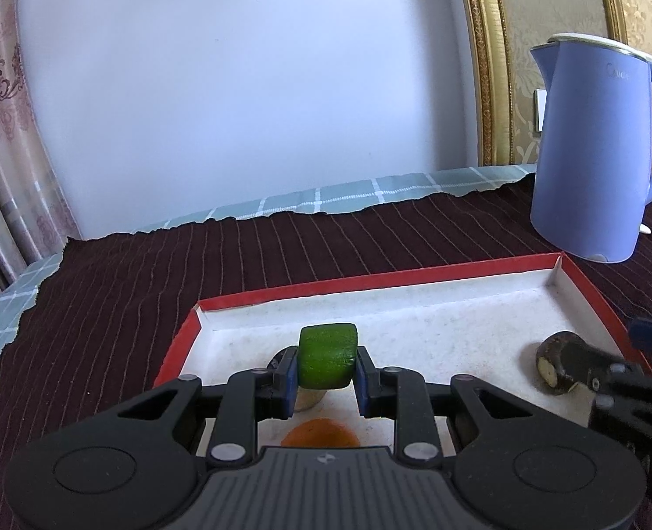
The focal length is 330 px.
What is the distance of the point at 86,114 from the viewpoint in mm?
678

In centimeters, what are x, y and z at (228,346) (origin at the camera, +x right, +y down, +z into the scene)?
(-7.9, 6.6, 25.2)

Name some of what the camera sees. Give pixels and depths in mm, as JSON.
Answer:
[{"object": "orange fruit", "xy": [321, 431], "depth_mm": 150}, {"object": "red-rimmed white tray", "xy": [372, 286], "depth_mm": 247}, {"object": "kettle", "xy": [592, 159], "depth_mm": 227}]

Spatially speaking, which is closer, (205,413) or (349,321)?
(205,413)

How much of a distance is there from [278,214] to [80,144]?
30.80 inches

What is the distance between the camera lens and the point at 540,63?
0.238 meters

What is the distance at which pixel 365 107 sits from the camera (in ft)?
2.163

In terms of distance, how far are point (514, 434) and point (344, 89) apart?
71.6cm

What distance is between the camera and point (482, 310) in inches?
9.34

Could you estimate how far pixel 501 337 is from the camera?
0.212 m

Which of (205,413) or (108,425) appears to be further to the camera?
(205,413)

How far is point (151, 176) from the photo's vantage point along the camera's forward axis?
78.7cm

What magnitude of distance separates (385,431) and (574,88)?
13.29 inches

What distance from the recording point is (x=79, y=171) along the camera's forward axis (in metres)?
0.777

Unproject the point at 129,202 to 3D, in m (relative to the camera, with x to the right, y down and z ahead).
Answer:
(-0.577, -0.190, 0.834)

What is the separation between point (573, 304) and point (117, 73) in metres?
0.998

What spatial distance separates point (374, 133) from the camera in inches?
27.21

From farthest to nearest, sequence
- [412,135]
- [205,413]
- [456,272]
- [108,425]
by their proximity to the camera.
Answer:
1. [412,135]
2. [456,272]
3. [205,413]
4. [108,425]
